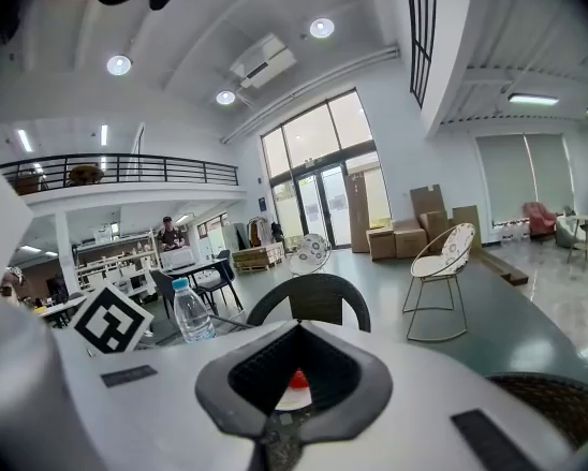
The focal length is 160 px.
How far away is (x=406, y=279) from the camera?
173.1cm

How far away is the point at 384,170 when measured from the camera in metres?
3.22

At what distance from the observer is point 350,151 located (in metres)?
3.77

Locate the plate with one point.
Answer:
(293, 402)

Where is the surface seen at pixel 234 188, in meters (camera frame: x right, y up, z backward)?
(-1.915, 1.517, -4.979)

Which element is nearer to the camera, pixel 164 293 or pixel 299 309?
pixel 299 309

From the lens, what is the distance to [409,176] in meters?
2.92

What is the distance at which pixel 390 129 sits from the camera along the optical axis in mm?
2954

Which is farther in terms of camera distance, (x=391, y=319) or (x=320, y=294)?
(x=391, y=319)

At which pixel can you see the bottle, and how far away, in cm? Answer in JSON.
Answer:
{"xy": [192, 312], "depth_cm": 25.9}

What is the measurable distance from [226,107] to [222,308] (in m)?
6.05

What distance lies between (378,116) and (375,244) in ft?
9.90

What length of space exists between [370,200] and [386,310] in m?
3.05

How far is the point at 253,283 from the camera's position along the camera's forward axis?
9.895 feet

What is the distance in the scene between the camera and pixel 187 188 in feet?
12.29

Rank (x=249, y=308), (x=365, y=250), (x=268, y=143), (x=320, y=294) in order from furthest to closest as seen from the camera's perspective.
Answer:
(x=268, y=143) > (x=365, y=250) > (x=249, y=308) > (x=320, y=294)

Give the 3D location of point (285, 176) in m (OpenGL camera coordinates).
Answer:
(-0.253, 1.801, -4.801)

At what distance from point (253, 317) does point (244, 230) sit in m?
5.07

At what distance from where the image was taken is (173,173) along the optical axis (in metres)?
3.66

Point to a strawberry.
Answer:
[298, 381]
